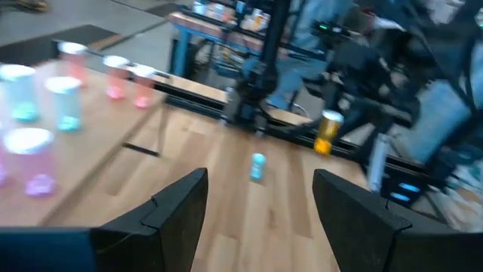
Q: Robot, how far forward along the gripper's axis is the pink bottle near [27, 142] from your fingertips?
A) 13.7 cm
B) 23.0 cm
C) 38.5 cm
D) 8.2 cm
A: D)
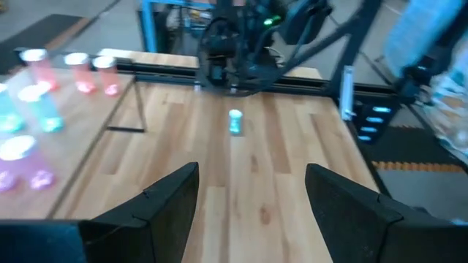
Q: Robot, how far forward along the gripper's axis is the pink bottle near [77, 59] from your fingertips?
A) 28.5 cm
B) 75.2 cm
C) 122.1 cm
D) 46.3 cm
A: A)
